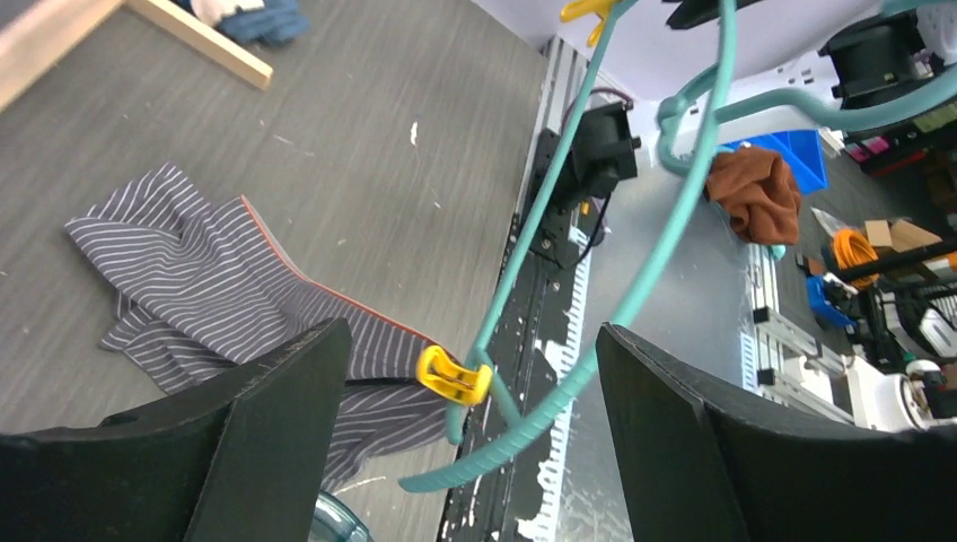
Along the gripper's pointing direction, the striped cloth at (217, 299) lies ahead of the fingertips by 6.2 inches.
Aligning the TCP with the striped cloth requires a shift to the left.
